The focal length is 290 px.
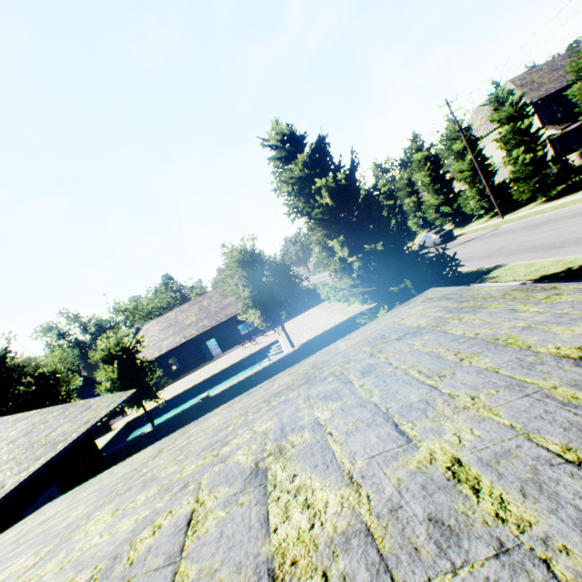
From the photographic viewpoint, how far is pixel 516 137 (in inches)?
928

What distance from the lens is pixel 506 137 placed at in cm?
2392

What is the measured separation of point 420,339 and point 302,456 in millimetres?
1846

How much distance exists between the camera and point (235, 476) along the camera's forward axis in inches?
60.6

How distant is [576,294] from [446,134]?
3441 centimetres

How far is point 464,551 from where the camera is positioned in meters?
0.85

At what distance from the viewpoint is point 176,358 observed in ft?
114

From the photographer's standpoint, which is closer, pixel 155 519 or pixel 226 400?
pixel 155 519

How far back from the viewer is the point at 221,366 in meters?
27.6

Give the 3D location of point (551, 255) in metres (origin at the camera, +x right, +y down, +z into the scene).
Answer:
(11.51, -1.59, 12.86)

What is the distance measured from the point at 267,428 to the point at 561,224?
21.7 metres

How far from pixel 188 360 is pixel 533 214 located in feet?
119

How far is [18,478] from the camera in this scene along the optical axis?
5383mm

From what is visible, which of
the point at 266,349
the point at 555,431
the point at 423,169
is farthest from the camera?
the point at 423,169

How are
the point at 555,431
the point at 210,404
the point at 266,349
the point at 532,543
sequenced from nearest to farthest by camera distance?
the point at 532,543 < the point at 555,431 < the point at 210,404 < the point at 266,349

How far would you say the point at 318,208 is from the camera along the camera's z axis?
11672mm

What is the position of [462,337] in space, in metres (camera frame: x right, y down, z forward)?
(1.52, 0.42, 2.58)

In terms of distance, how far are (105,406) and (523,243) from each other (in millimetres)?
21419

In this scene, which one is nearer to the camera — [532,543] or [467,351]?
[532,543]

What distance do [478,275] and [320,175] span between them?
9857 mm

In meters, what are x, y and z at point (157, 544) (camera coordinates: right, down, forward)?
(-0.56, 1.07, 1.23)

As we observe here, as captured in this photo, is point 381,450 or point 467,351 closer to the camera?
point 381,450

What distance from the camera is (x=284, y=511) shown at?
120 cm
